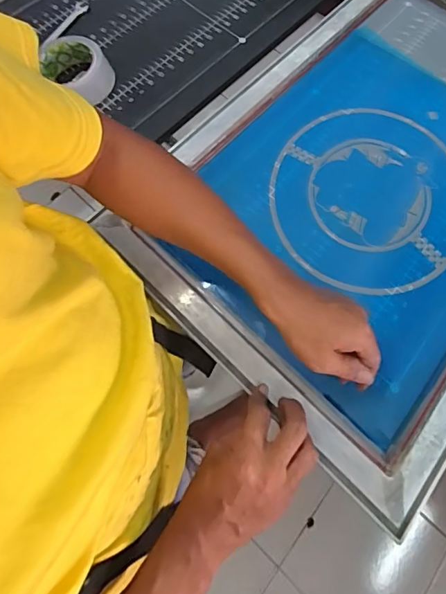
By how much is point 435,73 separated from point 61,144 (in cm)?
53.6

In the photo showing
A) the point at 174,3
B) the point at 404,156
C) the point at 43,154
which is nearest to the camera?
the point at 43,154

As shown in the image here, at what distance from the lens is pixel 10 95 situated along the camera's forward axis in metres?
0.297

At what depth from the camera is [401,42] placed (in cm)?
55.7

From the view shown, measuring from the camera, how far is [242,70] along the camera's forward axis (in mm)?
590

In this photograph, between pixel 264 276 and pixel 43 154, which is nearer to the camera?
pixel 43 154

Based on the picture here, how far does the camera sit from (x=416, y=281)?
494 mm

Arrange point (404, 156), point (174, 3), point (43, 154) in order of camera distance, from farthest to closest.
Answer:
1. point (174, 3)
2. point (404, 156)
3. point (43, 154)

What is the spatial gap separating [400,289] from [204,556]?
0.990 ft

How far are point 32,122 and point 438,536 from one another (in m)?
1.410

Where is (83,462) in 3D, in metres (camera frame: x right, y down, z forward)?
(-0.075, 0.085, 0.325)

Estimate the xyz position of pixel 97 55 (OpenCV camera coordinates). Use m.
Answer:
(-0.187, -0.361, 0.606)

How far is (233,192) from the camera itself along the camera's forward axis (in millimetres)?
559

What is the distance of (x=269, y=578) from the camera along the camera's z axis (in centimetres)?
132.3

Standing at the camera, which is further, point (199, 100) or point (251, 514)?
point (199, 100)

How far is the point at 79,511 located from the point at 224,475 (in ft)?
0.459

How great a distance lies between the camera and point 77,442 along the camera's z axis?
1.076ft

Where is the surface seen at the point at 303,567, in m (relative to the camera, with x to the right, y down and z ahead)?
(0.236, 0.630, 1.319)

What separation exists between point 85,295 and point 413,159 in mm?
425

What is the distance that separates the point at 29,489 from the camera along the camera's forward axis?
0.987ft

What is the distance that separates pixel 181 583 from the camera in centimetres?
43.1

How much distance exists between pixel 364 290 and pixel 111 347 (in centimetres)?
28.7

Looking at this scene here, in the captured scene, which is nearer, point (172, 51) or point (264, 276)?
point (264, 276)
